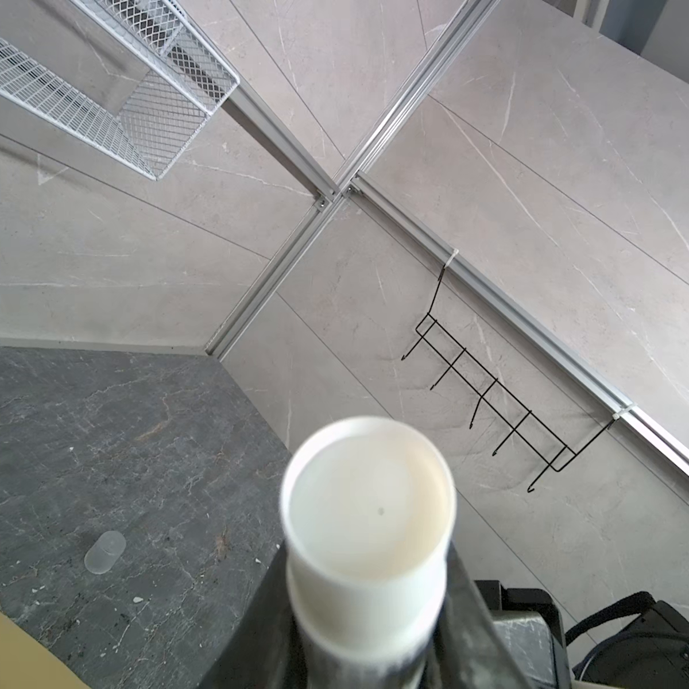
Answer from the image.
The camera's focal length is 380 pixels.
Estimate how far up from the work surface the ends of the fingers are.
32.8 centimeters.
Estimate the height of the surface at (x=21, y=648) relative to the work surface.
2.5 centimeters.
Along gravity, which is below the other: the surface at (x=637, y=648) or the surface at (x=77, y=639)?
The surface at (x=77, y=639).
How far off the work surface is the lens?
37.9 centimeters.
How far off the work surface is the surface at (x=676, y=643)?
34.4 centimeters.
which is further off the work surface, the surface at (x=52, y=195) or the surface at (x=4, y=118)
The surface at (x=4, y=118).
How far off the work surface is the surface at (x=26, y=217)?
14.7 centimeters.
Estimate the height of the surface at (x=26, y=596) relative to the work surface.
0.0 centimeters.
